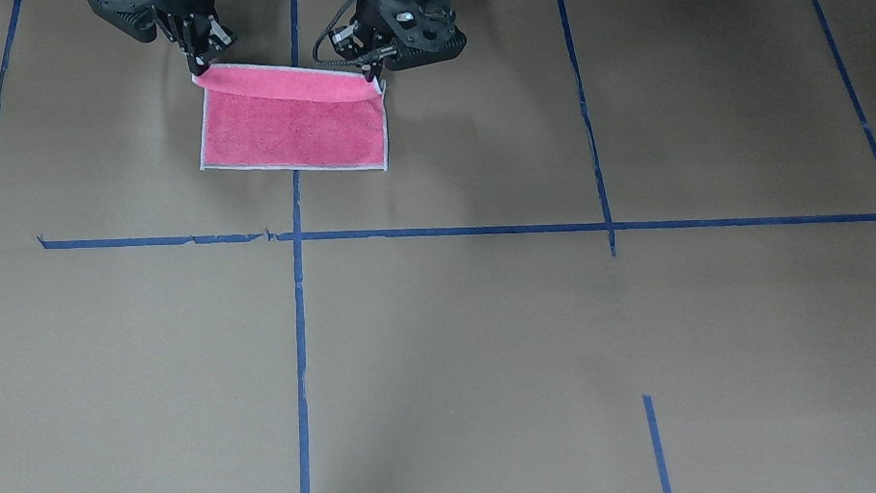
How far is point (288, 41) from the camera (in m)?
0.945
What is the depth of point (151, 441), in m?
0.731
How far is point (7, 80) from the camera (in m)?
0.903
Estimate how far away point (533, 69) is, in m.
0.955
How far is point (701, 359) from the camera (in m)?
0.790
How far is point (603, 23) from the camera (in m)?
0.987
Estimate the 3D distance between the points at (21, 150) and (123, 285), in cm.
23.0
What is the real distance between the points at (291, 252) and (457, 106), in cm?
30.6
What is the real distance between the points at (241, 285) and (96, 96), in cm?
32.8
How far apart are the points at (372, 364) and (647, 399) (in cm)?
31.9
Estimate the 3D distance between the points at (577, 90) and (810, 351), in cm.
42.6
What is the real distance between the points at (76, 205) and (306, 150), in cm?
29.8
